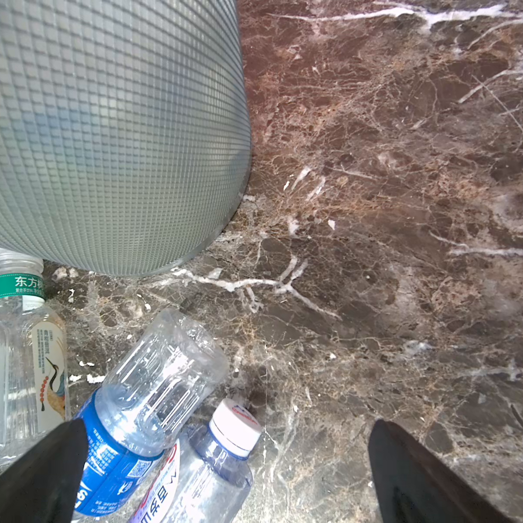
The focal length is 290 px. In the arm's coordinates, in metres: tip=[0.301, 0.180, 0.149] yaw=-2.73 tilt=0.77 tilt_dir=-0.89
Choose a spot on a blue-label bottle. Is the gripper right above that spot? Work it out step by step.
Blue-label bottle: pixel (137, 420)
Going straight down, the gripper lands at: (268, 391)
Error right in the picture ~ -0.073 m
Error up in the picture ~ -0.011 m
Picture right, in the arm's axes = (cos(yaw), sin(yaw)) = (cos(-2.73), sin(-2.73)) = (-0.916, -0.400)
Picture up, in the arm's axes = (-sin(yaw), cos(yaw)) = (0.400, -0.916)
Move = error right * picture right + error up * picture up = -0.073 * (-0.916, -0.400) + (-0.011) * (0.400, -0.916) = (0.062, 0.039) m
Goal = tip + move = (0.301, 0.180) + (0.062, 0.039) = (0.363, 0.219) m
Distance to move = sqrt(0.062**2 + 0.039**2) = 0.073 m
Lined up (within 0.02 m)? 0.073 >= 0.02, so no
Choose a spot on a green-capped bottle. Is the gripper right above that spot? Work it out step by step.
Green-capped bottle: pixel (10, 375)
Going straight down, the gripper lands at: (268, 391)
Error right in the picture ~ -0.178 m
Error up in the picture ~ 0.012 m
Picture right, in the arm's axes = (cos(yaw), sin(yaw)) = (cos(-2.73), sin(-2.73)) = (-0.916, -0.400)
Picture up, in the arm's axes = (-sin(yaw), cos(yaw)) = (0.400, -0.916)
Move = error right * picture right + error up * picture up = -0.178 * (-0.916, -0.400) + 0.012 * (0.400, -0.916) = (0.168, 0.060) m
Goal = tip + move = (0.301, 0.180) + (0.168, 0.060) = (0.469, 0.240) m
Distance to move = sqrt(0.168**2 + 0.060**2) = 0.178 m
Lined up (within 0.02 m)? 0.178 >= 0.02, so no
